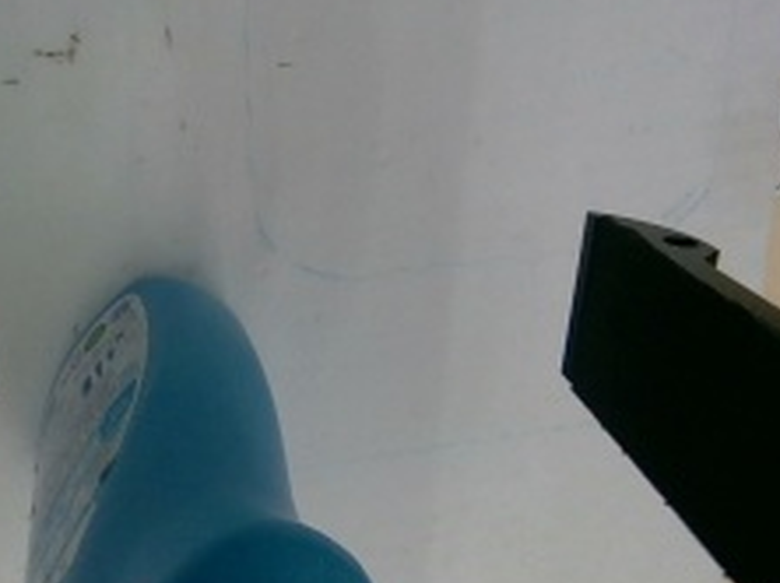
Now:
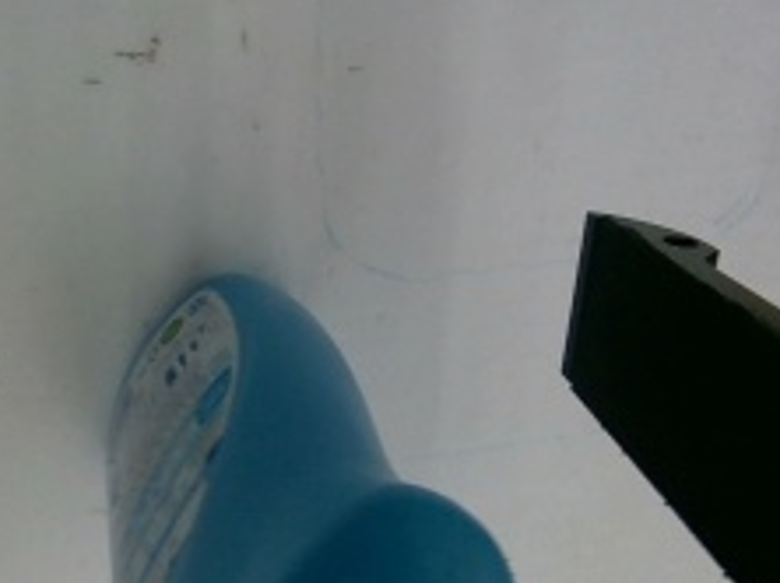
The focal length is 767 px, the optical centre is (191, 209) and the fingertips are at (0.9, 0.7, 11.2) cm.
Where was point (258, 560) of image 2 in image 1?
out of view
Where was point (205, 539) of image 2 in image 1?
[84, 566]
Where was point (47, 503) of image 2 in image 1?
out of view
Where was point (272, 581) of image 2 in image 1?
out of view
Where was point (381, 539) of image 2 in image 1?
[238, 578]
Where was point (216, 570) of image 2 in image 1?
out of view
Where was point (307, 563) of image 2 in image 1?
out of view
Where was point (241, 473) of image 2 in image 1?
[124, 497]
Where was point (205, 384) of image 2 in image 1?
[113, 397]
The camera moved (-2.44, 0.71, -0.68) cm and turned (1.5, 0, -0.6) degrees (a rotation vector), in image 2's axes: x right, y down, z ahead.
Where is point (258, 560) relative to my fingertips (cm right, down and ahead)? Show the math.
In image 1: out of view, so can't triangulate
Depth: about 13.1 cm
Right of the camera = (x - centre x) * depth / focal length = (258 - 191) * 13.1 / 767 = 1.1 cm
Down from the camera = (y - centre y) * depth / focal length = (560 - 209) * 13.1 / 767 = 6.0 cm
Offset = (right, down, depth) - fingertips = (1.1, 6.0, 13.1) - (0.9, 0.7, 11.2) = (0.2, 5.3, 1.9) cm
Would the fingertips close on that exact spot? no
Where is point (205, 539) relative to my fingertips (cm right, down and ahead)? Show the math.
In image 1: (84, 566)
Lens distortion: small
With the camera's turn undone = (84, 566) rotated by (-1.5, 0, 0.6) degrees = (79, 590)
Shift in x = 79 - 205 = -126 px
Pixels from centre = 79 - 191 = -112 px
Depth = (focal length * move right - pixels from centre * move ahead) / shift = (767 * (-2.44) - (-112) * (-0.68)) / (-126) = (-1871.48 - 76.16) / (-126) = -1947.64 / (-126) = 15.5 cm
Right of the camera = (x - centre x) * depth / focal length = (205 - 191) * 15.5 / 767 = 0.3 cm
Down from the camera = (y - centre y) * depth / focal length = (539 - 209) * 15.5 / 767 = 6.7 cm
Offset = (right, down, depth) - fingertips = (0.3, 6.7, 15.5) - (0.9, 0.7, 11.2) = (-0.6, 6.0, 4.3) cm
Would the fingertips close on that exact spot? no
